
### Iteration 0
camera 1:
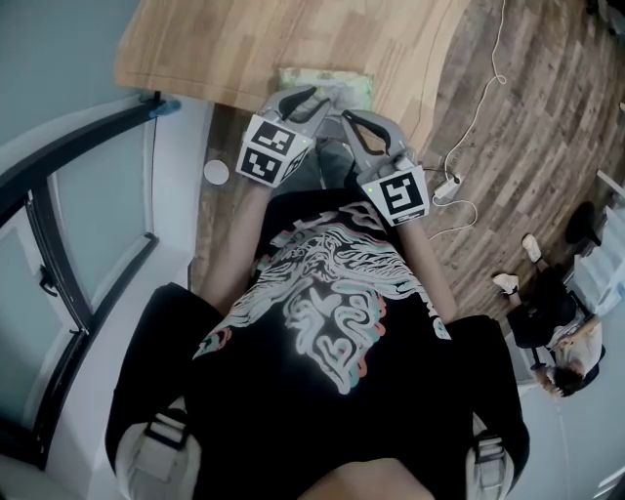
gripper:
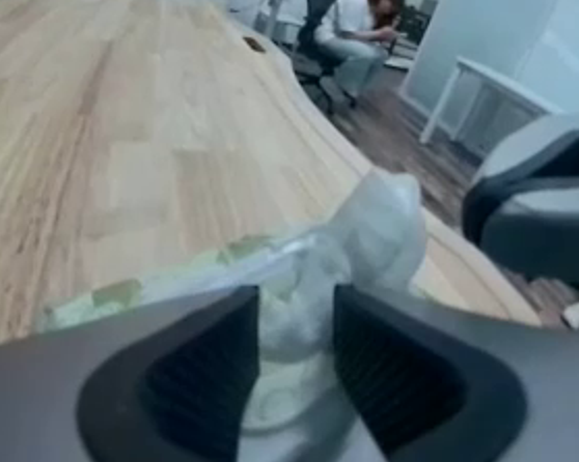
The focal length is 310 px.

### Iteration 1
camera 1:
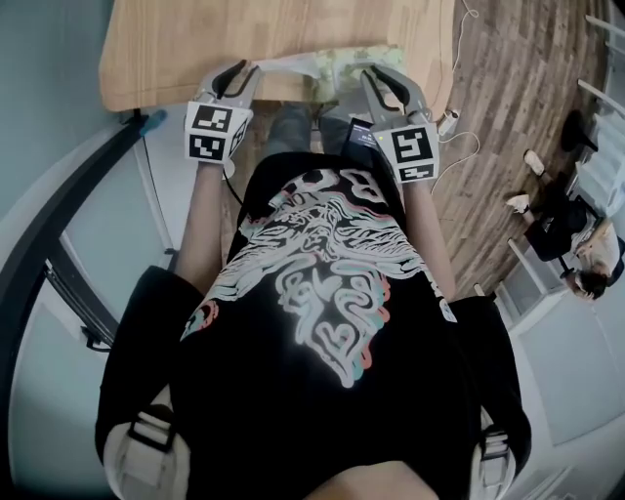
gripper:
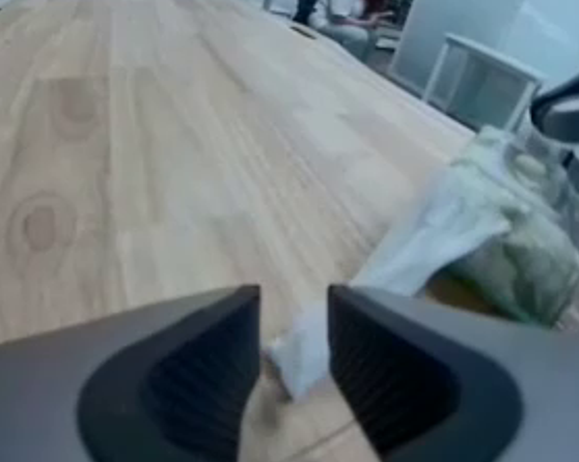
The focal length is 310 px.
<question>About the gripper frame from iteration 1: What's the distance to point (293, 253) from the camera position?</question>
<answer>18.7 cm</answer>
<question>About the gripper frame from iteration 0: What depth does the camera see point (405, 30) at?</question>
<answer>321.6 cm</answer>
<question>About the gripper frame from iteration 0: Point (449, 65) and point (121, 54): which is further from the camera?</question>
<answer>point (449, 65)</answer>
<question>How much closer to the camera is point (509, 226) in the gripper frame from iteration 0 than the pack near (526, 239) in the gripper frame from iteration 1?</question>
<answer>7.4 cm</answer>
